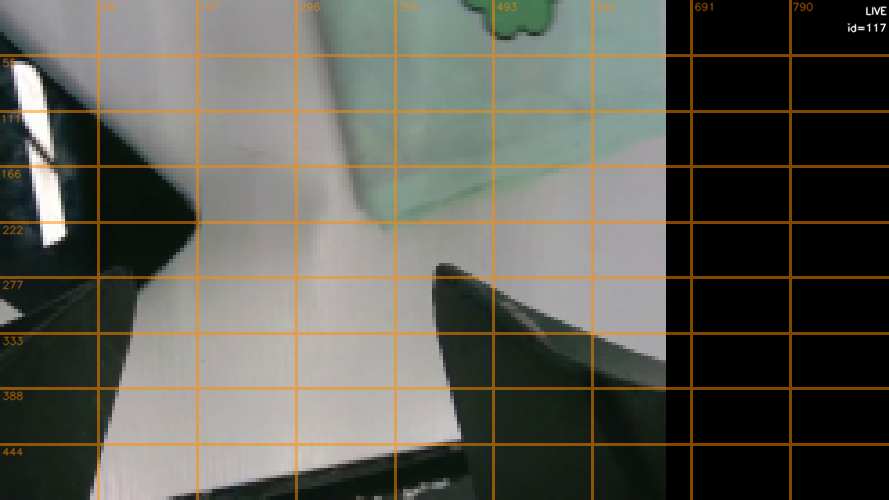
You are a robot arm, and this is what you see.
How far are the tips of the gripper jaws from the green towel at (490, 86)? 11.9 centimeters
